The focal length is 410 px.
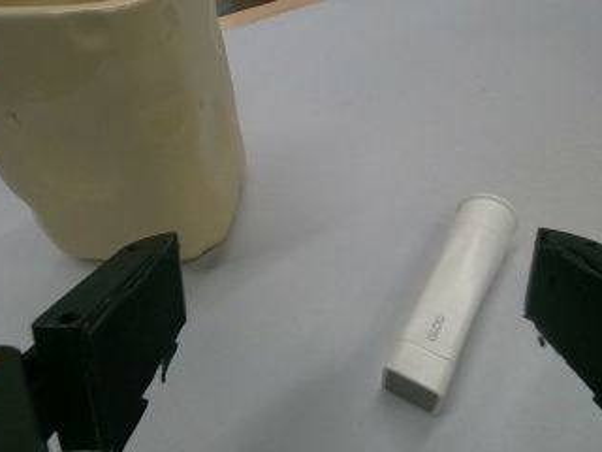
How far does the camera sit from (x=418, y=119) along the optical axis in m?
0.259

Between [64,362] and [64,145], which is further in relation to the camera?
[64,145]

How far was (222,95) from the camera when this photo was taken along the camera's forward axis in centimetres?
17.5

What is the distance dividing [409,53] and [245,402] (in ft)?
0.948

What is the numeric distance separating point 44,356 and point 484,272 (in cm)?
14.0

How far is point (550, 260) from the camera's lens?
3.27 inches

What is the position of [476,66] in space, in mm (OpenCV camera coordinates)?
(132, -119, 302)

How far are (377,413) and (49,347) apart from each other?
0.110 m

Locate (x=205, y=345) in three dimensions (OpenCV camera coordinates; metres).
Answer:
(-0.037, 0.047, 0.161)

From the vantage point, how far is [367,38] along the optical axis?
1.147 feet

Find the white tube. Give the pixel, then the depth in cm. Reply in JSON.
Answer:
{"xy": [454, 290], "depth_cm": 14.5}

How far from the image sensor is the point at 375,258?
18.5cm

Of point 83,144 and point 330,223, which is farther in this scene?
point 330,223

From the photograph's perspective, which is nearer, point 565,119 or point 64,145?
point 64,145

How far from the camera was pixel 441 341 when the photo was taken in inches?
5.22

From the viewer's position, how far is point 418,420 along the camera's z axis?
0.136m

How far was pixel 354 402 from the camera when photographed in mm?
142

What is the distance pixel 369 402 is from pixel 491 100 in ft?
0.721
